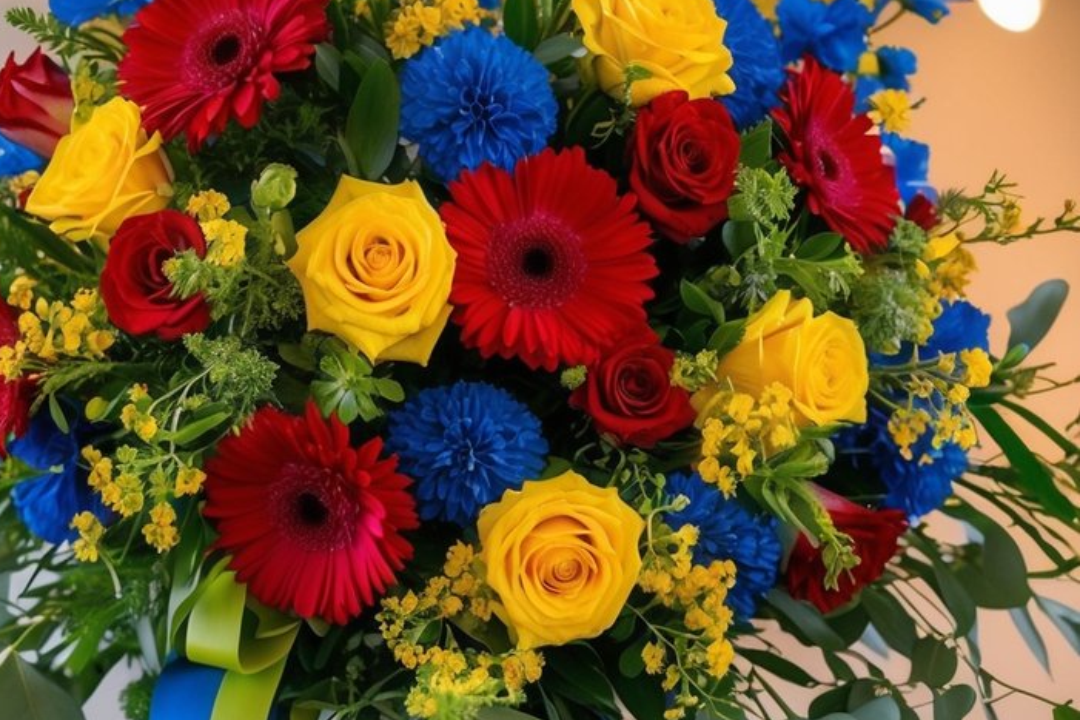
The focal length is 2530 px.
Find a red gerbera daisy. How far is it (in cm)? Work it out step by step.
Pixel: (308, 514)
Edge pixels: (236, 435), (382, 592)
Size in pixels = √((382 - 236)² + (592 - 435)²) = 214 px
Real size ≈ 9.2 cm
Distance = focal length × real size / size in pixels = 2530 × 9.2 / 214 = 108.8 cm
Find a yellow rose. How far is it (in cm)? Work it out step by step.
Pixel: (376, 270)
Edge pixels: (352, 176), (401, 361)
Size in pixels = √((401 - 352)² + (361 - 176)²) = 191 px
Real size ≈ 8.2 cm
Distance = focal length × real size / size in pixels = 2530 × 8.2 / 191 = 108.6 cm
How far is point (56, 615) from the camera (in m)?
1.23
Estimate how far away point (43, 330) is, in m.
1.12
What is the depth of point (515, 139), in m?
1.12
